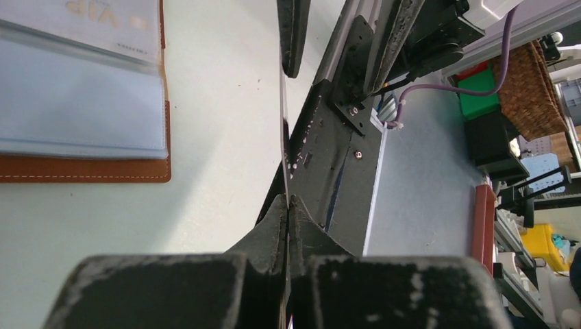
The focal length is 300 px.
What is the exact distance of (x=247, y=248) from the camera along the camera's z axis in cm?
8.0

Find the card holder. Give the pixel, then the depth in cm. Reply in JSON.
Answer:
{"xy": [82, 96], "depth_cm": 16.9}

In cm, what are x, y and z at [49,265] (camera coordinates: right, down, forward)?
(-12.4, 5.1, 14.9)

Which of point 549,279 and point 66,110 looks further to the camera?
point 549,279

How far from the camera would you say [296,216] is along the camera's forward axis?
0.109 m

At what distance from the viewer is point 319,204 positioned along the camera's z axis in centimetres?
29.2

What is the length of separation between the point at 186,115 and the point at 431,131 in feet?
1.523

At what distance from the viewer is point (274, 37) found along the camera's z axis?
0.311 metres

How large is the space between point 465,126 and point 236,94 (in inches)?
24.50

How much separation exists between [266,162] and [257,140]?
0.021 metres

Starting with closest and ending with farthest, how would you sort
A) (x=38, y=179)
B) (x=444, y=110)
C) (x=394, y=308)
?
(x=394, y=308), (x=38, y=179), (x=444, y=110)

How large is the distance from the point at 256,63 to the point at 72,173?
18.2 cm

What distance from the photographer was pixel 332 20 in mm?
403

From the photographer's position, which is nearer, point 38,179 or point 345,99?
point 38,179

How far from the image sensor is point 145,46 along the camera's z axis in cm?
20.0

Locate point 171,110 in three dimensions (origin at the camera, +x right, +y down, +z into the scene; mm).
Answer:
(-88, -40, 213)

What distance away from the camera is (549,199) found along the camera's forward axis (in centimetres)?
336.8

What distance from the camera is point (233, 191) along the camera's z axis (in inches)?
9.16
